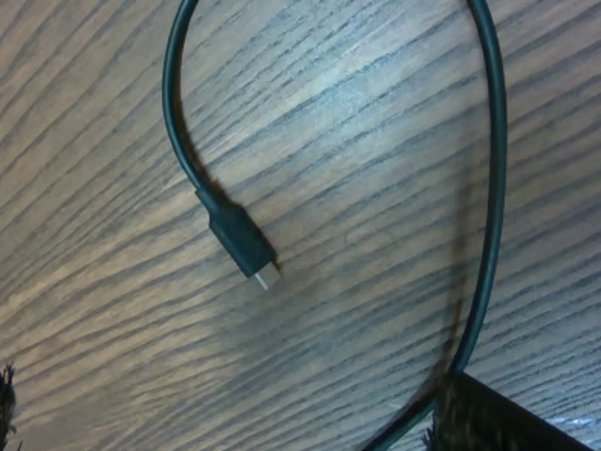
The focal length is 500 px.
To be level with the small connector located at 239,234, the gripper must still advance 81 mm.
